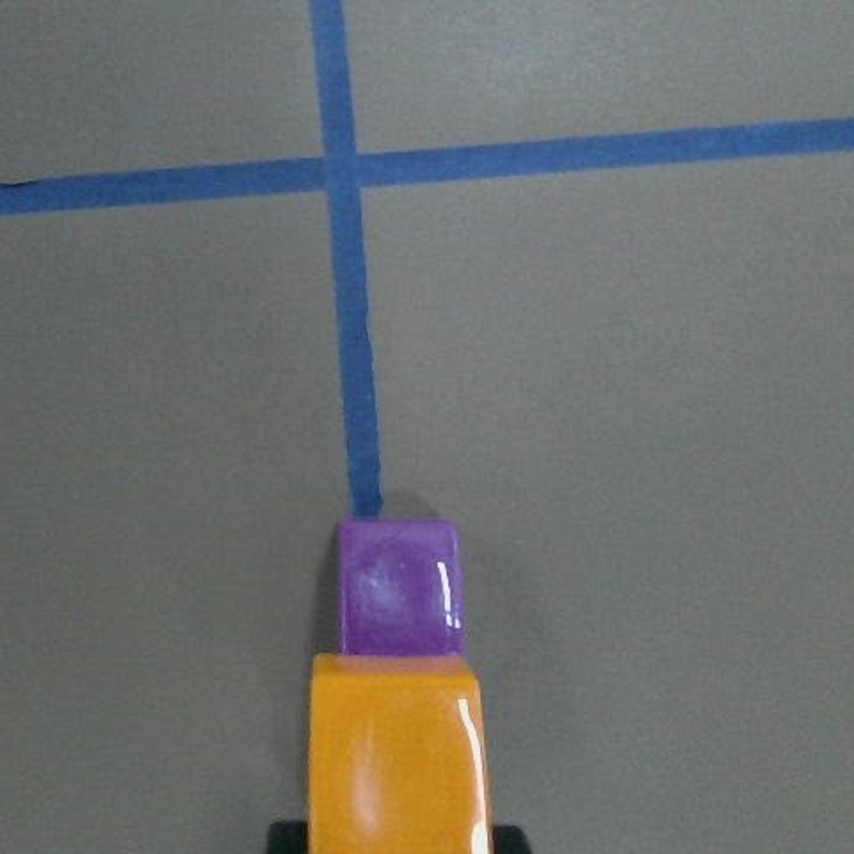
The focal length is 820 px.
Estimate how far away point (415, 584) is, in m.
0.211
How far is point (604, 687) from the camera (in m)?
0.235
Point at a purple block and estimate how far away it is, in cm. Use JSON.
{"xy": [399, 595], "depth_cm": 21.1}
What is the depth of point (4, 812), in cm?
23.0
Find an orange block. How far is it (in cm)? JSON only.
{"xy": [399, 757], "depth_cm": 15.2}
